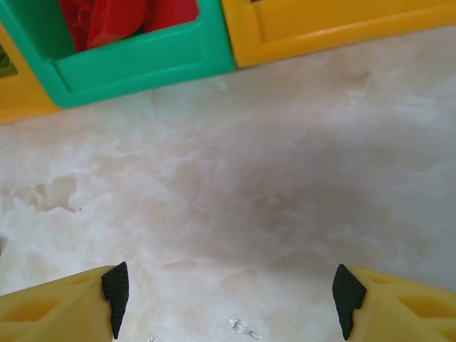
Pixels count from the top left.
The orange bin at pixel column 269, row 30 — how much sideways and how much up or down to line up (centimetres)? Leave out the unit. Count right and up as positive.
[+2.0, +7.6]
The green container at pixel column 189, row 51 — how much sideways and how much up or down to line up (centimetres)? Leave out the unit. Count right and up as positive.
[-2.1, +6.6]
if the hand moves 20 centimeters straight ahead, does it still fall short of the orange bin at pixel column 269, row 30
No
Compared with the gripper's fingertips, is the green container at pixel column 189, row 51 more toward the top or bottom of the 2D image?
Top
